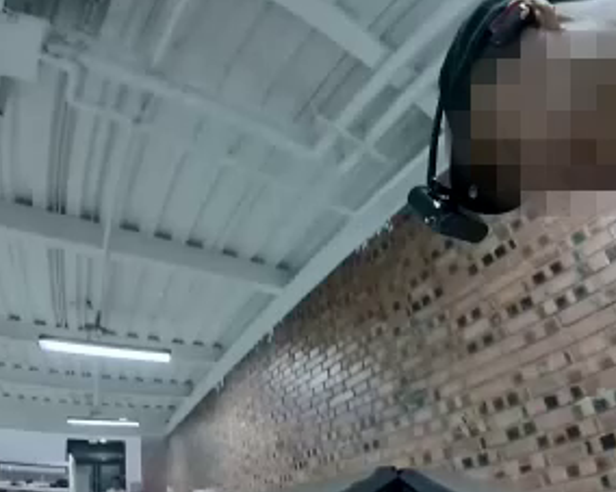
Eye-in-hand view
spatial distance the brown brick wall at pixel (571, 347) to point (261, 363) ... 2.39 m
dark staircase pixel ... not in the image
